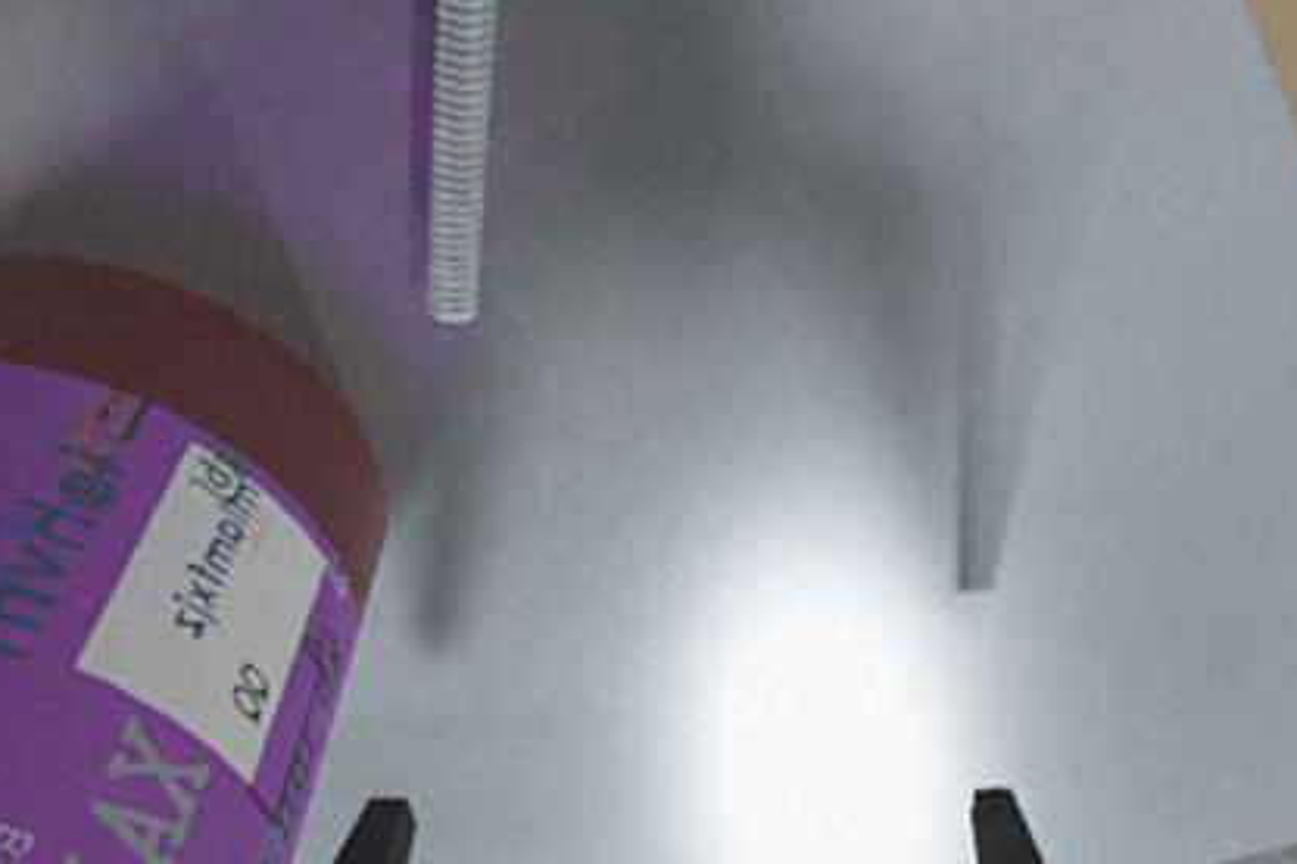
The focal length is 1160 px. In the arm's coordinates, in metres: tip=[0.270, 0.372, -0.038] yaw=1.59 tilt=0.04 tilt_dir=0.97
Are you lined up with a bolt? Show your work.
Bolt: at (459, 151)
Where the gripper would land: (693, 708)
Error right in the picture ≈ -0.013 m
Error up in the picture ≈ 0.071 m
Picture right, in the arm's axes = (cos(yaw), sin(yaw)) = (cos(1.59), sin(1.59)) = (-0.019, 1.000)
Picture up, in the arm's axes = (-sin(yaw), cos(yaw)) = (-1.000, -0.019)
Move = error right · picture right + error up · picture up = -0.013 · (-0.019, 1.000) + 0.071 · (-1.000, -0.019) = (-0.071, -0.014) m
New position = tip + move = (0.270, 0.372) + (-0.071, -0.014) = (0.199, 0.358) m
Length of the move = √((-0.071)² + (-0.014)²) = 0.072 m
Lined up (within 0.02 m)? 0.072 ≥ 0.02, so no
